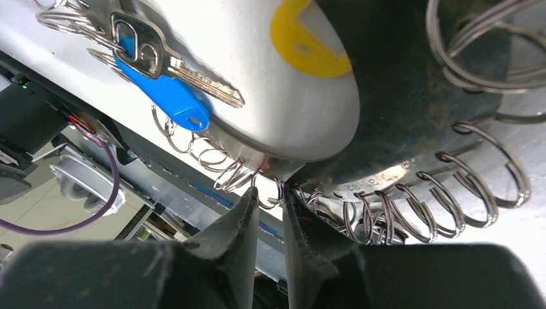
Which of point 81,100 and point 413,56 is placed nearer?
point 413,56

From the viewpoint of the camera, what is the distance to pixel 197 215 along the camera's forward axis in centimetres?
49.1

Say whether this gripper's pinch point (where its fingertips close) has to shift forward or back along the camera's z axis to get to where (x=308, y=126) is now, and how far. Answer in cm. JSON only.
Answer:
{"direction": "back", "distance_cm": 4.2}

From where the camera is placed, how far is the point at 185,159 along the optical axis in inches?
9.02

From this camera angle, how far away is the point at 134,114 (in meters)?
0.209

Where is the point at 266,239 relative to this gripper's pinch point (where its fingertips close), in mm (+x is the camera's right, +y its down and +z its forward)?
(-7, 73, 159)

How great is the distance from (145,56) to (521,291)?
0.400ft

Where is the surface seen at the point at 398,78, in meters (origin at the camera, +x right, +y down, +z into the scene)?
(0.033, -0.021, 0.073)

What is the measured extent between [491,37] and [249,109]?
0.273ft

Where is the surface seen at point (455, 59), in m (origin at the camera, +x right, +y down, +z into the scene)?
(0.041, -0.022, 0.062)

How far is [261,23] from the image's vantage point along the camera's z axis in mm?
81

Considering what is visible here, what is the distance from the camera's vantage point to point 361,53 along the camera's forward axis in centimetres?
7.2

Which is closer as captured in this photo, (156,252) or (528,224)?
(156,252)

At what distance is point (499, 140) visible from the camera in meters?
0.072

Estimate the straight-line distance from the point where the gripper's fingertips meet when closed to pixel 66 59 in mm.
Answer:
171

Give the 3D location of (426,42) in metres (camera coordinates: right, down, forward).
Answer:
(0.035, -0.026, 0.063)

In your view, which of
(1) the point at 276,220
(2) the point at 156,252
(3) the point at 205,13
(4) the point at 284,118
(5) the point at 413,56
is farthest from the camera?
(1) the point at 276,220

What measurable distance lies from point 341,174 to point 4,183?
33.2 centimetres

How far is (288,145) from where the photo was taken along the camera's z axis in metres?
0.125

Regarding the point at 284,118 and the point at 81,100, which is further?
the point at 81,100

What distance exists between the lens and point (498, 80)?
61 millimetres

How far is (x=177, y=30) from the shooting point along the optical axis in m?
0.101

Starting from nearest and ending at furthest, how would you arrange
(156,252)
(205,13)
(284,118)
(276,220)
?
(156,252) → (205,13) → (284,118) → (276,220)

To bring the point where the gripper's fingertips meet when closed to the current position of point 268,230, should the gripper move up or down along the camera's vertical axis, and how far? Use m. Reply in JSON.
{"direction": "down", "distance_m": 0.055}

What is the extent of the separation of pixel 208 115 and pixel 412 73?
0.087 m

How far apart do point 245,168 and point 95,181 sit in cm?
59.5

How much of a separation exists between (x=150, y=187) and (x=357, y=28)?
20.82 inches
